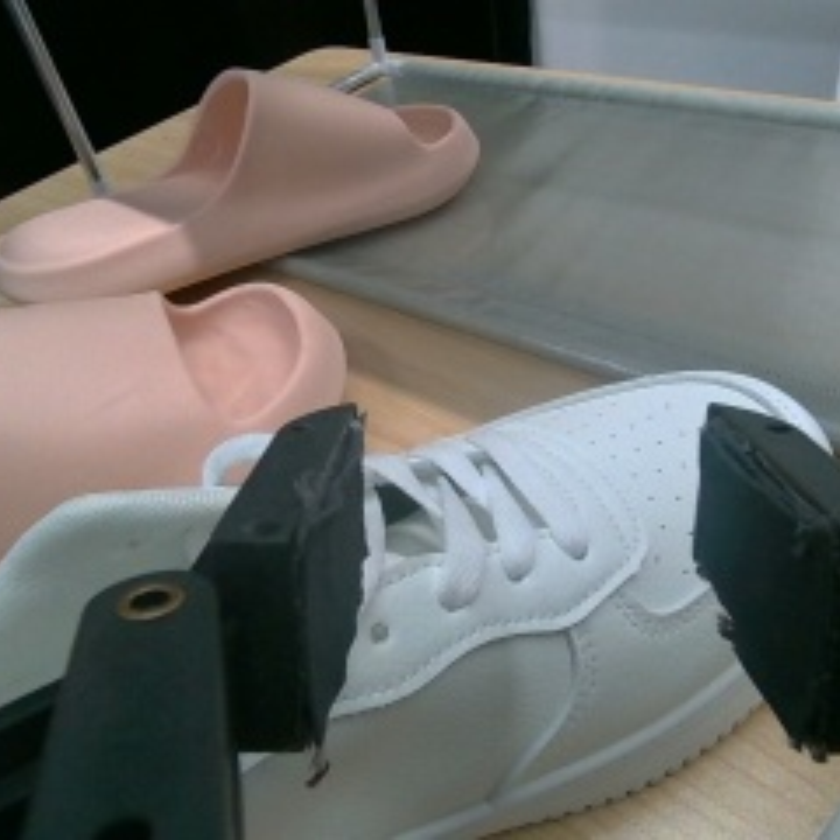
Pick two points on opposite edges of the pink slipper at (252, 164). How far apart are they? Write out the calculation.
Physical span ≈ 23.6 cm
Opposite edges: (0, 240), (442, 107)
Span in pixels = sqrt((442 - 0)^2 + (240 - 107)^2) = 462 px
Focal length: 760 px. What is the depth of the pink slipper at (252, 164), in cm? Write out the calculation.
Distance from the camera = focal length * physical span / span in pixels = 760 * 23.6 / 462 = 38.8 cm
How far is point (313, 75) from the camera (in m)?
0.623
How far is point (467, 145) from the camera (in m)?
0.420
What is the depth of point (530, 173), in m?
0.436
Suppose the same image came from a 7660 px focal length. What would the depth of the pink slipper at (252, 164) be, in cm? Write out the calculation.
Distance from the camera = focal length * physical span / span in pixels = 7660 * 23.6 / 462 = 391.3 cm
